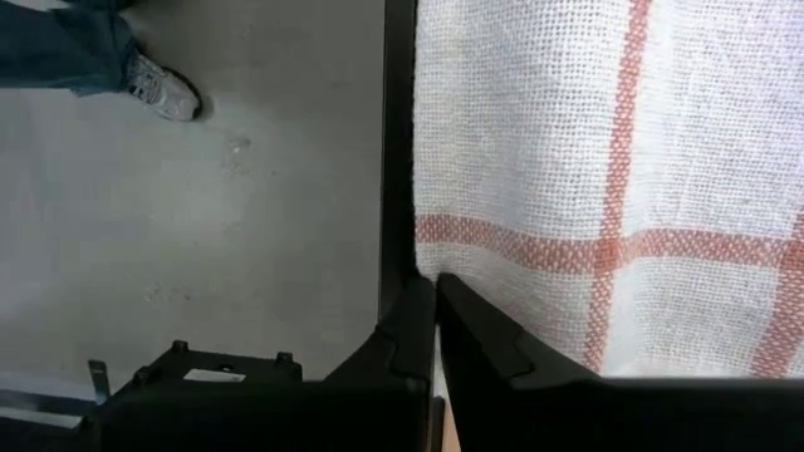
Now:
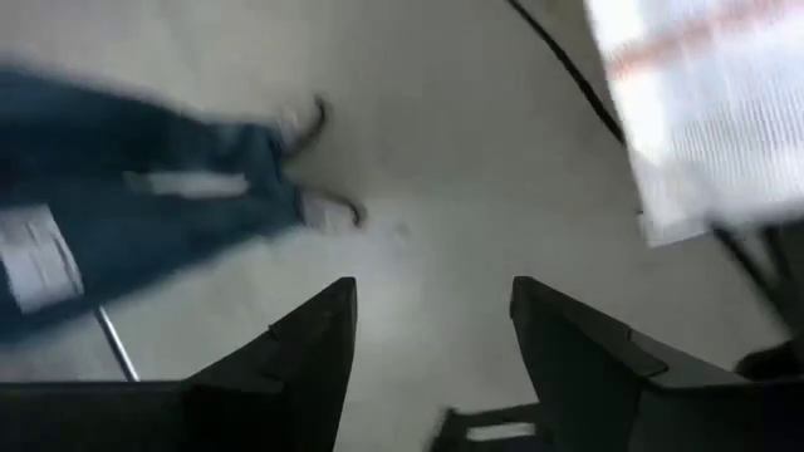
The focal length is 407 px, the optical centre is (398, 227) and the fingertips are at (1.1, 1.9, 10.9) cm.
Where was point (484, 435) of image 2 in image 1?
[199, 375]
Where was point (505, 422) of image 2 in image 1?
[224, 368]
